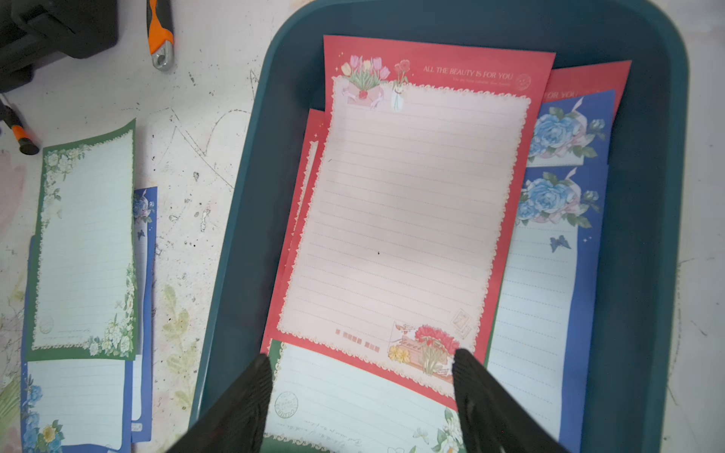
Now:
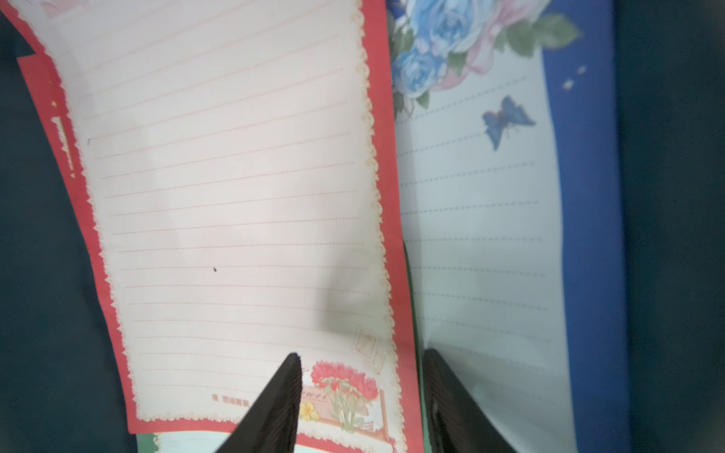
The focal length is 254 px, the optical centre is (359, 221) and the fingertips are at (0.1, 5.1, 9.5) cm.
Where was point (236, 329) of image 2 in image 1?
[376, 291]
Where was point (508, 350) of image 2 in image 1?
[538, 340]
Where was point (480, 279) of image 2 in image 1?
[531, 304]
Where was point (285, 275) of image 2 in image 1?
[423, 269]
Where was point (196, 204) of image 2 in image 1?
[383, 216]
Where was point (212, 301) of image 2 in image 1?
[366, 270]
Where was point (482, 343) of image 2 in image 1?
[525, 337]
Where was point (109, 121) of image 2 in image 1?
[348, 156]
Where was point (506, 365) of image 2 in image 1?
[535, 348]
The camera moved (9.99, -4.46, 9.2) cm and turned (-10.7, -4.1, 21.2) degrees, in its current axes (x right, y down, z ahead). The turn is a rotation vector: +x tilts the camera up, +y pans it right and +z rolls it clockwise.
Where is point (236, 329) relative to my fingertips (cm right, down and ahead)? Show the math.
Same point in image 1: (376, 291)
Lens distortion: small
With the camera's turn undone = (376, 291) rotated by (10.7, 4.1, -21.2) degrees = (408, 230)
Disparity in x = 408 - 236 = 172 px
Pixels from centre = 408 - 359 = 49 px
Depth = (focal length · move right - pixels from centre · move ahead) / disparity = (254 · 9.99 - 49 · 9.2) / 172 = (2537.46 - 450.8) / 172 = 2086.66 / 172 = 12.1 cm
Right of the camera ≈ -5.9 cm
Down from the camera ≈ 4.8 cm
Offset = (right, down, depth) - fingertips = (-5.9, 4.8, 12.1) - (0.1, 5.1, 9.5) = (-6.0, -0.3, 2.6) cm
Would the fingertips close on that exact spot? no
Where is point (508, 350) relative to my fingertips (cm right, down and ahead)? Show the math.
Same point in image 1: (538, 340)
Lens distortion: small
With the camera's turn undone = (538, 340) rotated by (10.7, 4.1, -21.2) degrees = (581, 217)
Disparity in y = 217 - 350 = -133 px
Pixels from centre = 217 - 221 = -4 px
Depth = (focal length · move down - pixels from centre · move ahead) / disparity = (254 · (-4.46) - (-4) · 9.2) / (-133) = (-1132.84 - (-36.8)) / (-133) = -1096.04 / (-133) = 8.2 cm
Right of the camera ≈ 4.8 cm
Down from the camera ≈ 3.9 cm
Offset = (right, down, depth) - fingertips = (4.8, 3.9, 8.2) - (0.1, 5.1, 9.5) = (4.7, -1.2, -1.3) cm
Would the fingertips close on that exact spot? maybe
